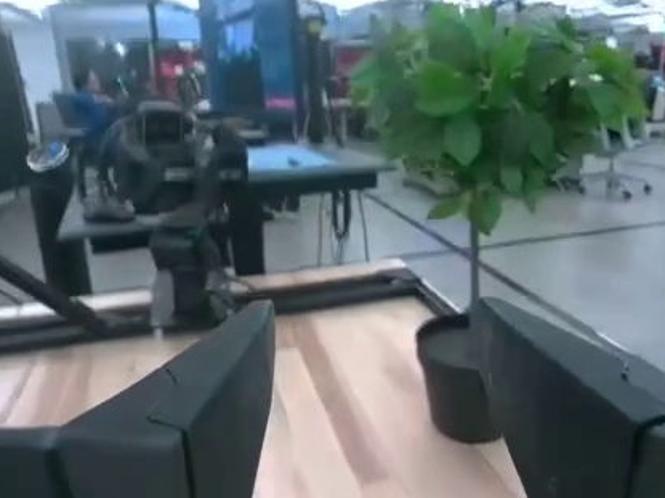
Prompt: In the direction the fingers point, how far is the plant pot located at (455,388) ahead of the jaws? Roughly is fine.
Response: Roughly 0.33 metres ahead of the tips.

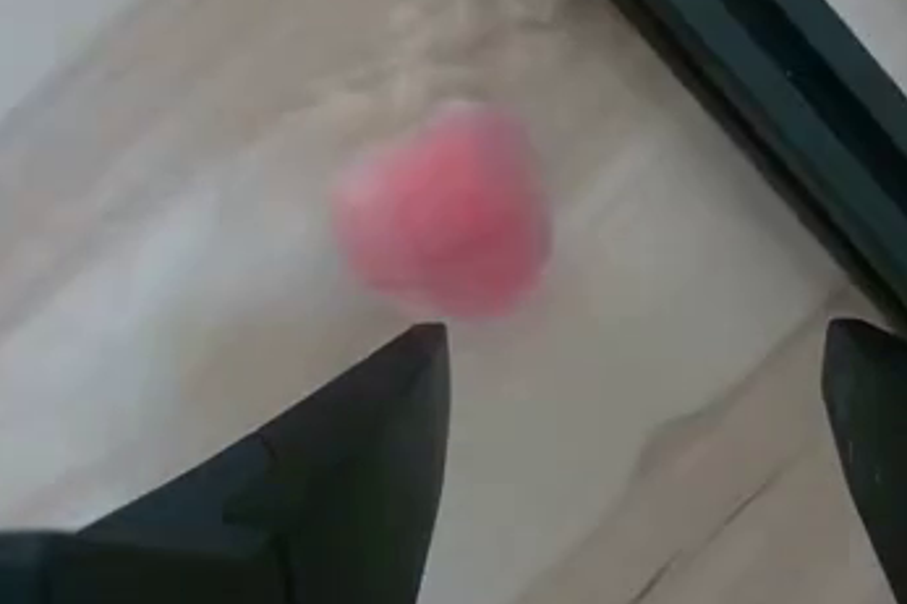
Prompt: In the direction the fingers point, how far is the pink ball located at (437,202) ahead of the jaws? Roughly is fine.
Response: Roughly 0.04 metres ahead of the tips.

